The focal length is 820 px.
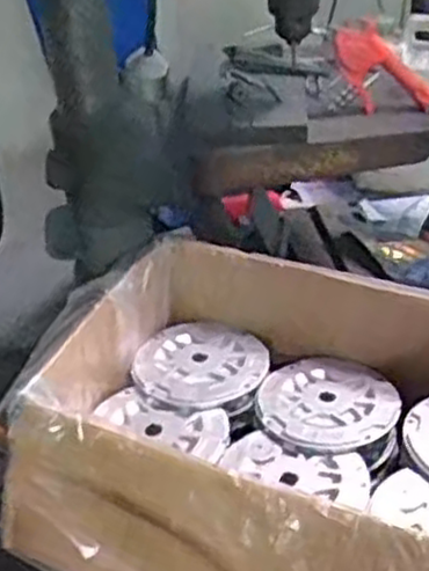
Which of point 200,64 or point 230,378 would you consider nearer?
point 230,378

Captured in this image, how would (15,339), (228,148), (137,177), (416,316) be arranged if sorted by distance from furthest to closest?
(15,339) > (137,177) > (228,148) > (416,316)

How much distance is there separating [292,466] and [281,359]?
16.0 cm

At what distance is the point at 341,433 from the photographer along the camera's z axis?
0.753 metres

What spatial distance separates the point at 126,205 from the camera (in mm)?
942

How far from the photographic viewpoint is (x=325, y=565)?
1.905 ft

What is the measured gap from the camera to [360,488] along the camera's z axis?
715 millimetres

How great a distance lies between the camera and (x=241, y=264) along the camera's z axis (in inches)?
32.71

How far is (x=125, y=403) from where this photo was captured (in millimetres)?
809

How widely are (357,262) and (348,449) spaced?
0.339 meters

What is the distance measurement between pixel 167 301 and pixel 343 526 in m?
0.373

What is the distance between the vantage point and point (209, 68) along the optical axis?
0.926m

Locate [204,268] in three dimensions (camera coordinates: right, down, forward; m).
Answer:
(-0.010, -0.018, 0.841)

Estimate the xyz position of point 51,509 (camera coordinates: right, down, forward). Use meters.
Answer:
(-0.133, 0.183, 0.675)

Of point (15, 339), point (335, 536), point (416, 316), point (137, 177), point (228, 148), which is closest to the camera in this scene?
point (335, 536)

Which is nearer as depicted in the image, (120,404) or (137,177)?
(120,404)

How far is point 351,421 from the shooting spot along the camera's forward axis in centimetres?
76.1

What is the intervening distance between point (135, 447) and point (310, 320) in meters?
0.252

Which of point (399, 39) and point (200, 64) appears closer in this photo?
point (200, 64)

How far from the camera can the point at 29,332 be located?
1.102m

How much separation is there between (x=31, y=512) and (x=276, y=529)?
0.215 meters

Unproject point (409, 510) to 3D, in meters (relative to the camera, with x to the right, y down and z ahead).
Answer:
(0.165, 0.190, 0.683)

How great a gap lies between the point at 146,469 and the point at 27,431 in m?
0.112
